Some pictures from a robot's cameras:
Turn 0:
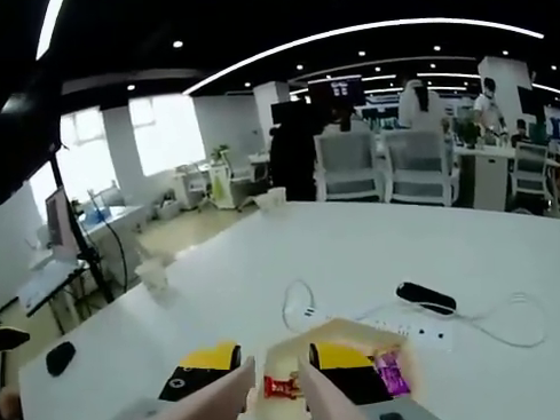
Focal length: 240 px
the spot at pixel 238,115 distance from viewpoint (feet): 19.6
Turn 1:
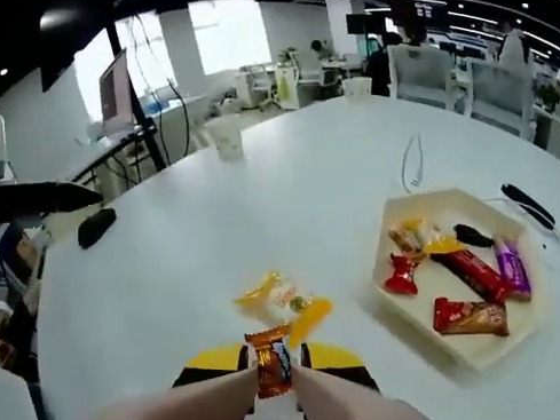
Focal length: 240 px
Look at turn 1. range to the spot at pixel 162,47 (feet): 10.7
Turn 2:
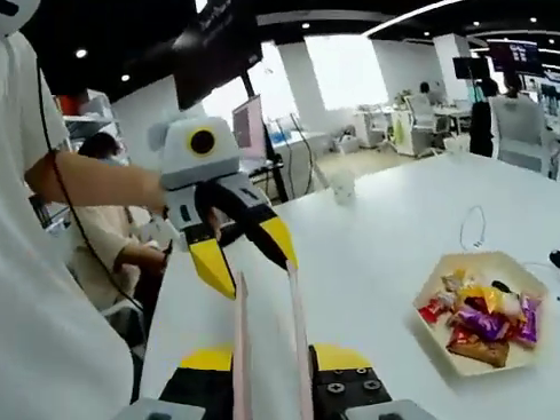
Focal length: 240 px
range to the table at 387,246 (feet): 1.3
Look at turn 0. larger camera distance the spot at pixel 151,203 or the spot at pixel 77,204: spot at pixel 151,203
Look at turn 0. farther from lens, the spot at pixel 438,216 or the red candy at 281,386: spot at pixel 438,216
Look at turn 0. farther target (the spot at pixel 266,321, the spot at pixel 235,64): spot at pixel 235,64
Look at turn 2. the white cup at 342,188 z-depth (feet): 2.0
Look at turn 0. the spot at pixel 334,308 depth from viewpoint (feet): 1.3
